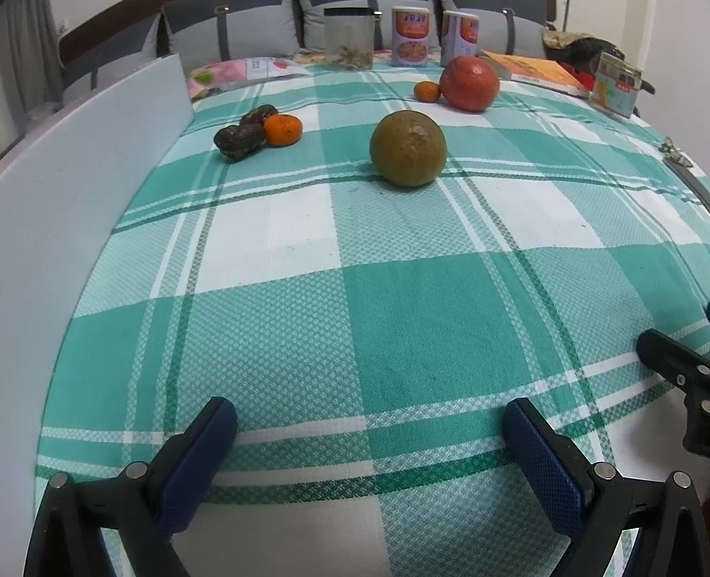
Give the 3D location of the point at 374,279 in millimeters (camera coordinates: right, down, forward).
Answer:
(9, -4, 149)

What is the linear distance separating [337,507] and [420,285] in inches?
3.91

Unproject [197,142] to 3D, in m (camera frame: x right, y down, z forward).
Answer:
(-0.164, -0.155, 0.284)

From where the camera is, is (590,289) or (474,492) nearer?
(474,492)

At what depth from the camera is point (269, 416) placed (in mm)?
109

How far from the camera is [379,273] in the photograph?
0.151 metres

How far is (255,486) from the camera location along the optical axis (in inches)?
3.61

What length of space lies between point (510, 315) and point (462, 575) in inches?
4.27

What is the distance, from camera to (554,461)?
0.214 feet

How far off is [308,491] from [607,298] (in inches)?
6.77

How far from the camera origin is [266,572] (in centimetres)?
7.1

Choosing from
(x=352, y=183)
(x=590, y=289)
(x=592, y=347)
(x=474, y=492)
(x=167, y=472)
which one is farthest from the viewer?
(x=352, y=183)

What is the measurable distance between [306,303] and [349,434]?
62 mm

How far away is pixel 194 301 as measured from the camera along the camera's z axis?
14.7 centimetres

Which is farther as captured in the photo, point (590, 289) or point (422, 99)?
point (422, 99)

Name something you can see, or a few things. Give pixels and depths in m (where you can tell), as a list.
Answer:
- big red-orange fruit (469, 83): 0.272 m
- greenish-brown round fruit (407, 149): 0.173 m
- dark wrinkled fruit (239, 140): 0.226 m
- white board (58, 216)
- small orange (427, 92): 0.313 m

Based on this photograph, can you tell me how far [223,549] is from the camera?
2.99 inches

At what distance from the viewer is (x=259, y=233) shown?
0.176 metres
